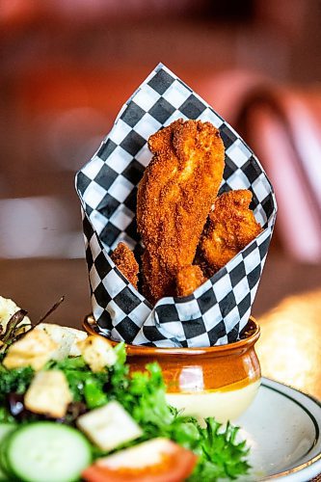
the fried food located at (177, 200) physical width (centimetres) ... 5
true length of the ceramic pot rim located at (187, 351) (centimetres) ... 11
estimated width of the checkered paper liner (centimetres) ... 13
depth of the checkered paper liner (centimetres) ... 83
